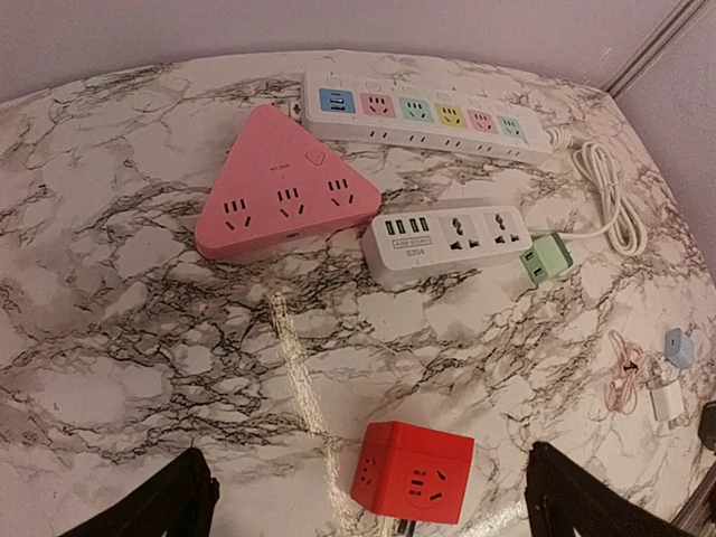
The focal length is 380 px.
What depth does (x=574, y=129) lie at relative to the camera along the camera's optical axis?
51.1cm

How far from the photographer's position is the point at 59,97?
0.964 ft

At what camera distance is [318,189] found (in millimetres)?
291

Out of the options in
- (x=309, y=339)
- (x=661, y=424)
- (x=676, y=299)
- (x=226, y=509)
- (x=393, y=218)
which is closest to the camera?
(x=226, y=509)

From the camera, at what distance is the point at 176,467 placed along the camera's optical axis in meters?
0.079

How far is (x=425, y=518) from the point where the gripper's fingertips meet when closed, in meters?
0.142

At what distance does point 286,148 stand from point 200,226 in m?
0.094

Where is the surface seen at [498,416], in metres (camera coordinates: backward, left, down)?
(-0.295, -0.114, 0.120)

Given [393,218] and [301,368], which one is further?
[393,218]

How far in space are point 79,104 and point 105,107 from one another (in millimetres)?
37

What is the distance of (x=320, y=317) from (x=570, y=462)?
0.748 feet

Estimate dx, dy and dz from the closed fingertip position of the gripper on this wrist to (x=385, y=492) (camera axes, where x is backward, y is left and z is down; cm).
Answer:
(-10.3, -1.1, 7.3)

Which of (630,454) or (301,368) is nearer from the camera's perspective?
(301,368)

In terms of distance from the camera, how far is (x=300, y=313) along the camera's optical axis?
0.934 ft

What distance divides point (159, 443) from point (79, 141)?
0.959 ft

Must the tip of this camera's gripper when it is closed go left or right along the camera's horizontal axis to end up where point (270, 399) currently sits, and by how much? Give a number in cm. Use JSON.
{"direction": "left", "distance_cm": 6.9}

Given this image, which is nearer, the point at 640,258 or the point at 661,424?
the point at 661,424

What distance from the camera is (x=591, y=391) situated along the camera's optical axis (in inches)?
13.02

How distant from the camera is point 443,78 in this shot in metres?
0.455

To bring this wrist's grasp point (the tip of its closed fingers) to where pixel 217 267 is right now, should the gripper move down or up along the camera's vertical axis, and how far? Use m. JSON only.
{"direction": "up", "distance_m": 0.060}

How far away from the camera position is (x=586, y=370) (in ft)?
1.110

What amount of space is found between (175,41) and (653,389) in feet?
2.305

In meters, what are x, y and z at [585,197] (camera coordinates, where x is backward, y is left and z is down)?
(-0.446, -0.299, -0.107)

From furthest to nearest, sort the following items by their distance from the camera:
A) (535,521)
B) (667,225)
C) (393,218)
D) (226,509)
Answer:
(667,225)
(393,218)
(226,509)
(535,521)

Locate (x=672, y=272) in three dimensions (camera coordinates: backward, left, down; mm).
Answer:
(-459, -484, -6)

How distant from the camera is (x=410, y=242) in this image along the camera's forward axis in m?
0.300

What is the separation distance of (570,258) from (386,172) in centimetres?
20.8
